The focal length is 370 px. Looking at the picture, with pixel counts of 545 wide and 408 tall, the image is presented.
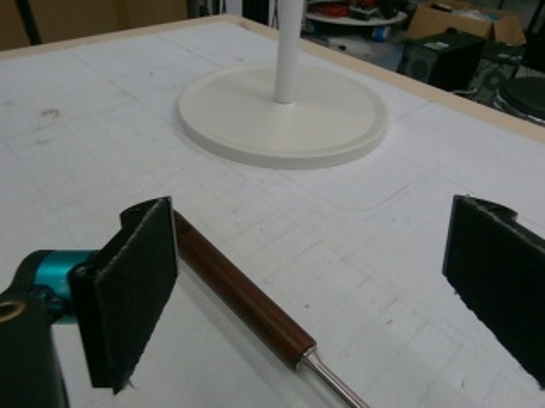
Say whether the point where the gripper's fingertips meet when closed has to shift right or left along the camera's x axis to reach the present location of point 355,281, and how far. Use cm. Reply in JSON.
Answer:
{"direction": "right", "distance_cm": 4.0}

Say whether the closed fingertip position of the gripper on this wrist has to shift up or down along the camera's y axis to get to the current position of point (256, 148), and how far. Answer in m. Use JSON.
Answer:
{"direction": "up", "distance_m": 0.052}

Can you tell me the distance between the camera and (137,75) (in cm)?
43.8

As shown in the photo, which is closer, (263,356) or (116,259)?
(116,259)

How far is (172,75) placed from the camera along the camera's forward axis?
1.443ft

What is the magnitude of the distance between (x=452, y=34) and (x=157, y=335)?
6.419 ft

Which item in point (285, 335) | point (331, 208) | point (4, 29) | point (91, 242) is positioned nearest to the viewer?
point (285, 335)

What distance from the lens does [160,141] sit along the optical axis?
32.6 cm

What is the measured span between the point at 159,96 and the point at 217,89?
2.53 inches

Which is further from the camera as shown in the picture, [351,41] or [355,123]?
[351,41]

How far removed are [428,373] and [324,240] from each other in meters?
0.096

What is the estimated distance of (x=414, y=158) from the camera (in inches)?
12.71

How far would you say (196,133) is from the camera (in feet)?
1.056

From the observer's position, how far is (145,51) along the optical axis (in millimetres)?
499

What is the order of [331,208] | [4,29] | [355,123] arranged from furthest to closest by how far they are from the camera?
[4,29] > [355,123] > [331,208]

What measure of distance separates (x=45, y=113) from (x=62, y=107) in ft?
0.054

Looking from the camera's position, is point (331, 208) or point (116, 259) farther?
point (331, 208)

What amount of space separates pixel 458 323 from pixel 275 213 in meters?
0.130

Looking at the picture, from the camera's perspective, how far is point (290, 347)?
0.169 metres

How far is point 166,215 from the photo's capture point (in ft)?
0.304

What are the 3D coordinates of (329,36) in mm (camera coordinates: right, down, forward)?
(435, -1281, 2813)

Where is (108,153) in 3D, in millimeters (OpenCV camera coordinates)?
(-137, -42, 308)

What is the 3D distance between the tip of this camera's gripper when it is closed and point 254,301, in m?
0.085

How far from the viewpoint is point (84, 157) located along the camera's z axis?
0.991 ft

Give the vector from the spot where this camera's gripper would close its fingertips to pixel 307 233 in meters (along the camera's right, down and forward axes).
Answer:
(0.014, 0.013, 0.133)

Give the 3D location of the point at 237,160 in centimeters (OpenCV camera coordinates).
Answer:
(-2.9, -3.6, 30.7)

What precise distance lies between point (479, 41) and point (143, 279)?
6.473 feet
